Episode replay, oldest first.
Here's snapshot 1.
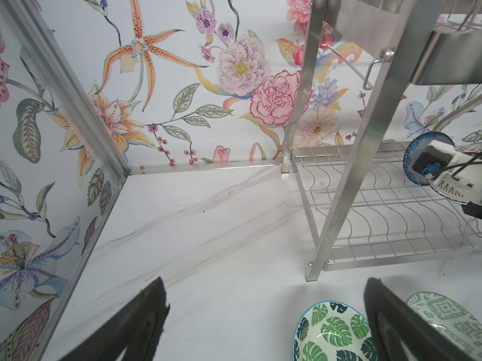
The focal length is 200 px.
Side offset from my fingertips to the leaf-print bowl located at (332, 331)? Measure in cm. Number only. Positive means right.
10.4
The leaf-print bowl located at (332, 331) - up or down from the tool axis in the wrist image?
down
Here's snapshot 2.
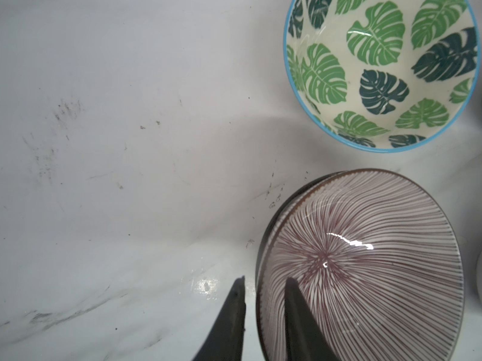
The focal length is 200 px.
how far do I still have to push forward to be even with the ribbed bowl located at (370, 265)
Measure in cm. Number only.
3.7
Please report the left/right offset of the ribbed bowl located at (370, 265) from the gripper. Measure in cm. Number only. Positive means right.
7.4
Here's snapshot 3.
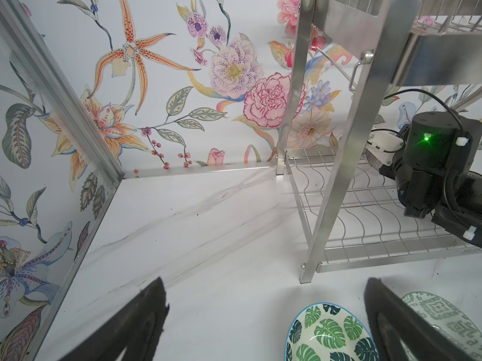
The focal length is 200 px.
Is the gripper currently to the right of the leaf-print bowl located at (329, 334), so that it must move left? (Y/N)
N
